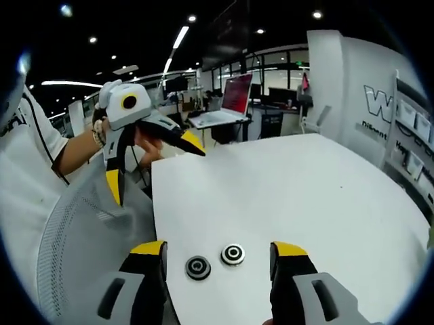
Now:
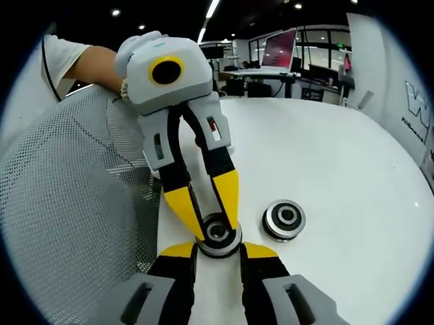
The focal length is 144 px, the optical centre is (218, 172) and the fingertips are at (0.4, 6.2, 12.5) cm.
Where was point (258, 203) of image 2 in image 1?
[216, 246]
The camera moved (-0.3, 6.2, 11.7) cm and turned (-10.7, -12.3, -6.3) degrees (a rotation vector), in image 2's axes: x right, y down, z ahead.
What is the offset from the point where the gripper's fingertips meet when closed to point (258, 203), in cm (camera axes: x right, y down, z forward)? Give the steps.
Same point in image 1: (216, 246)
Lens distortion: too large to triangulate
Depth by eye ≈ 15.8 cm
Right of the camera ≈ 4.6 cm
Down from the camera ≈ 3.6 cm
From the fingertips = (right, down, depth) - fingertips = (4.6, 3.6, 15.8) - (0.4, 6.2, 12.5) = (4.2, -2.6, 3.3) cm
Is that point where the fingertips would close? no
